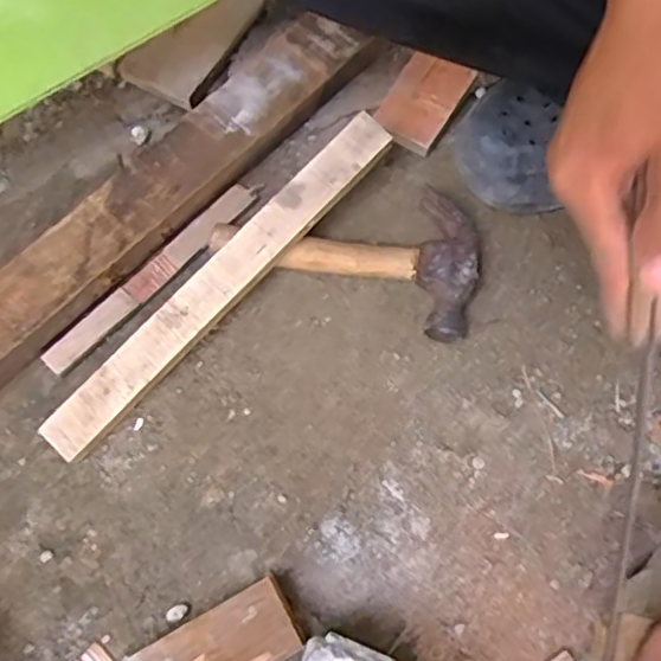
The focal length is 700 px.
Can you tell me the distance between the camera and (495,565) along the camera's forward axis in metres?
0.508

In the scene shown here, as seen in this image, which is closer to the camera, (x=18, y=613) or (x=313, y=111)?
(x=18, y=613)

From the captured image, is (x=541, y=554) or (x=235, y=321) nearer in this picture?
(x=541, y=554)

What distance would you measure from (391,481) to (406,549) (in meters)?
0.050

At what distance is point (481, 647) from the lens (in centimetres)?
48.6

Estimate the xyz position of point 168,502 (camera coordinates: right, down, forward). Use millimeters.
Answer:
(-122, 130, 525)

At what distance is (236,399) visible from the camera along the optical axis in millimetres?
552

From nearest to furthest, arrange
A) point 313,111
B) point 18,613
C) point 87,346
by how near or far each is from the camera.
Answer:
point 18,613, point 87,346, point 313,111

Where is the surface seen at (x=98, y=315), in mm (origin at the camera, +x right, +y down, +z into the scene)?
(-188, -12, 567)

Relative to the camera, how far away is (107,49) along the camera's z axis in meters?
0.554

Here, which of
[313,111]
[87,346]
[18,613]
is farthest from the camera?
[313,111]

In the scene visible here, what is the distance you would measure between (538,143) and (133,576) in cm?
45.4

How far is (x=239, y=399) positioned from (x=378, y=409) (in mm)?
110

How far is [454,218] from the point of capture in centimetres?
56.8

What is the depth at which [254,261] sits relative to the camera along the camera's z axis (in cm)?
54.7

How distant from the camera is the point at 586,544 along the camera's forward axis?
0.512 metres

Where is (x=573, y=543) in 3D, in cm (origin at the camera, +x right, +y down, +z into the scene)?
(17.9, 15.6, 51.2)

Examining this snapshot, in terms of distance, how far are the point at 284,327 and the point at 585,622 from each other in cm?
31.3

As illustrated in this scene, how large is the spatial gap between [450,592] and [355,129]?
363 millimetres

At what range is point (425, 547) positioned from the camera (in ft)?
1.674

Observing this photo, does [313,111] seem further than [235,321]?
Yes

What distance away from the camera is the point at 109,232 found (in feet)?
1.813

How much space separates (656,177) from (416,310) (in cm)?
29.5
